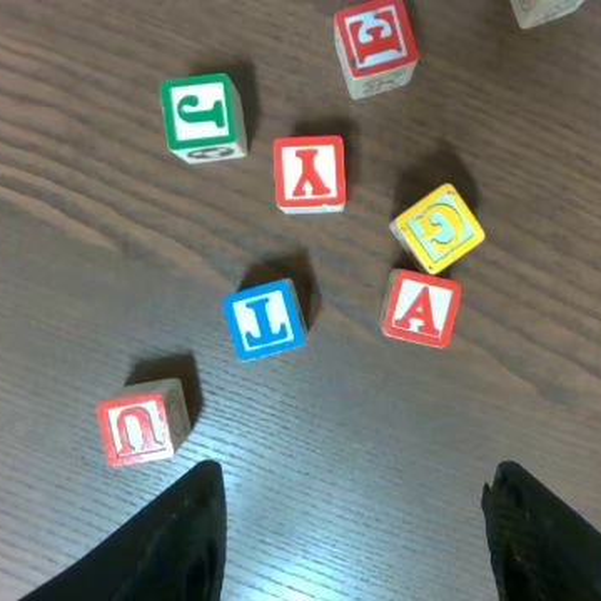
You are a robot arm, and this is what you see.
- Advance the TCP 0.4m along its approach direction: would it remain short of the yellow cube at (436, 227)? Return a boolean.
= false
- Advance the TCP 0.07m along its approach direction: would it remain short of the blue-faced cube at (261, 309)? Return a boolean.
= true
- Advance the TCP 0.22m along its approach direction: would it remain short of the red-lettered cube at (309, 157)? Return a boolean.
= false
- Which way is the blue-faced cube at (261, 309) from the gripper, left or right?
= left
- For this frame, decide whether the end effector is aligned with the red-lettered cube at (309, 157) to within 0.01m. Return a boolean.
= false
- hmm, the yellow cube at (436, 227)... left of my hand or right?
= right
